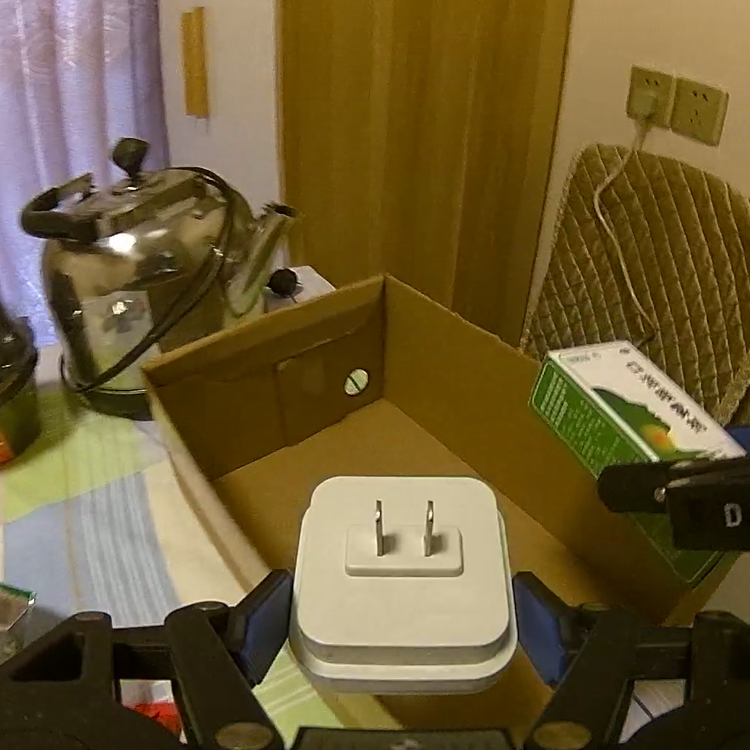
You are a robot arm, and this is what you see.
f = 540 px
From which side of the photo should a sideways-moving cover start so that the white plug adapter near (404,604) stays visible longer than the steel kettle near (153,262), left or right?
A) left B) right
A)

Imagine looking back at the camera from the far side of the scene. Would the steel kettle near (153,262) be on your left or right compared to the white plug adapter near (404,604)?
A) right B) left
A)

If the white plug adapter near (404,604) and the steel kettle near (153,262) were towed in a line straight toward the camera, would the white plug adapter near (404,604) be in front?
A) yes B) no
A)

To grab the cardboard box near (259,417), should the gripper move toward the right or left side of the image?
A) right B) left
B)

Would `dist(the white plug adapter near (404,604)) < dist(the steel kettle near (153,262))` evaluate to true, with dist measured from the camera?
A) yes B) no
A)

